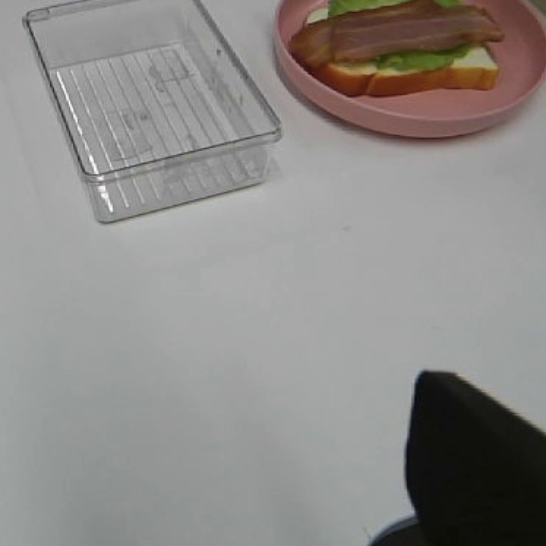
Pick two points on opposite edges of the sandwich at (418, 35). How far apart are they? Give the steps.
Real span: about 16.3 cm
Edge pixels: (288, 44), (500, 31)
Span in the image = sqrt((500 - 288)^2 + (44 - 31)^2) = 212 px
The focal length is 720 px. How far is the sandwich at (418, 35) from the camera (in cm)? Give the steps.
Depth = focal length * real span / span in the image = 720 * 16.3 / 212 = 55.4 cm
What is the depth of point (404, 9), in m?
0.57
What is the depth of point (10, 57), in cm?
58.8
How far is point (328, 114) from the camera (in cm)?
54.5
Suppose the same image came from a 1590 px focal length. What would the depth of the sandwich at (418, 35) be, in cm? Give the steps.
Depth = focal length * real span / span in the image = 1590 * 16.3 / 212 = 122.2 cm
